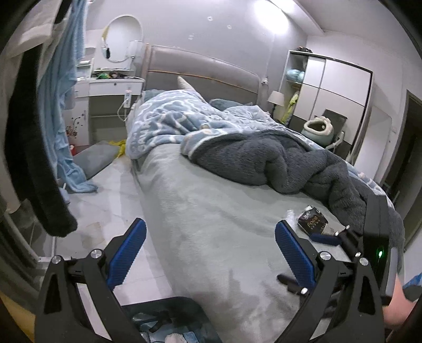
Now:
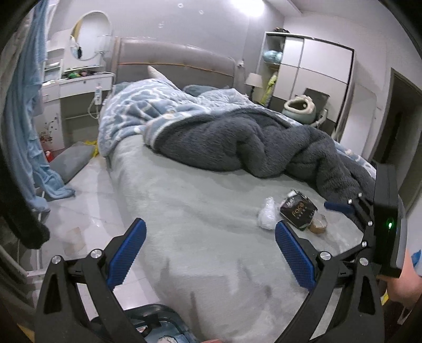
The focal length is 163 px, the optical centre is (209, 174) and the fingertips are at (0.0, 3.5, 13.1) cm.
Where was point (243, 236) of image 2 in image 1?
[268, 239]
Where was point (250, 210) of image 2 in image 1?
[273, 218]
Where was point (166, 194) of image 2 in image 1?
[204, 200]
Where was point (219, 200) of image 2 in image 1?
[249, 208]
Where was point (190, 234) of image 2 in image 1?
[225, 234]
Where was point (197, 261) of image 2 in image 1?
[230, 256]
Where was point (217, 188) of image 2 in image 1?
[247, 199]
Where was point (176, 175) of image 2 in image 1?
[212, 185]
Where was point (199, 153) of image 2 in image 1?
[233, 167]
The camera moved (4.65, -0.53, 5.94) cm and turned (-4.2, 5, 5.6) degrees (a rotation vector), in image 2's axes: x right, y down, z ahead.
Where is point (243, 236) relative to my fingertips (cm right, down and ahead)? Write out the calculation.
Same point in image 1: (268, 239)
Lens distortion: too large to triangulate
Depth by eye: about 24.8 cm
Right of the camera: about 5.6 cm
Down from the camera: about 10.1 cm
Offset = (right, down, depth) - fingertips = (5.6, 10.1, 24.8) - (0.0, 3.5, 13.1) = (5.6, 6.6, 11.7) cm
Would the fingertips close on that exact spot? no
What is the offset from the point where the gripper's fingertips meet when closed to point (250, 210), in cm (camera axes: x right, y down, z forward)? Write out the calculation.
Same point in image 1: (273, 218)
Lens distortion: too large to triangulate
Depth by eye: about 30.1 cm
Right of the camera: about 7.8 cm
Down from the camera: about 6.8 cm
Offset = (right, down, depth) - fingertips = (7.8, 6.8, 30.1) - (0.0, 3.5, 13.1) = (7.8, 3.3, 17.0) cm
Would the fingertips close on that exact spot? no
